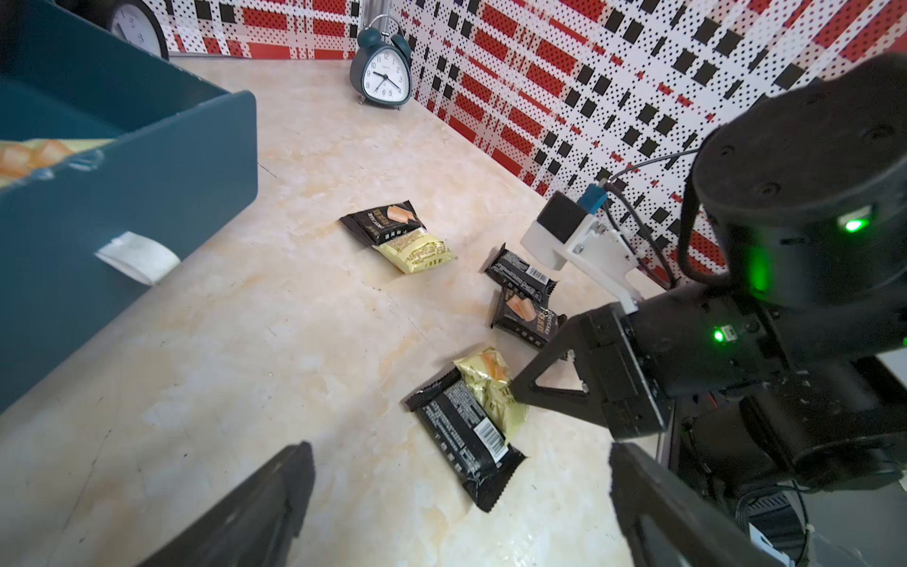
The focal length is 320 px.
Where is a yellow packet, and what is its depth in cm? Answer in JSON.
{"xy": [417, 253], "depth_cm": 30.5}
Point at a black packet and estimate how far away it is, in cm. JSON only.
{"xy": [483, 461], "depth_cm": 22.5}
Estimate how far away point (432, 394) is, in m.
0.25
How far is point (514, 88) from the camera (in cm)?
56.3
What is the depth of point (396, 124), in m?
0.52
